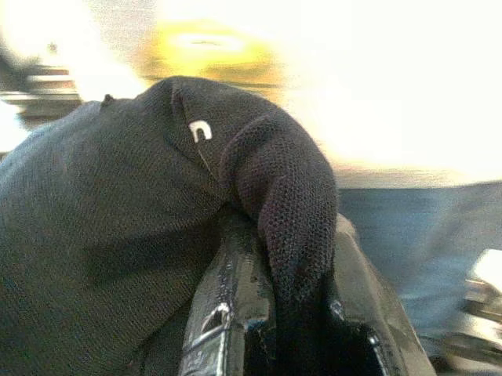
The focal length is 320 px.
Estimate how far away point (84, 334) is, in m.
0.081
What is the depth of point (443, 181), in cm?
28.5
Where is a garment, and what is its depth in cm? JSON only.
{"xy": [115, 191], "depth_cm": 8.8}
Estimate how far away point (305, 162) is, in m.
0.066
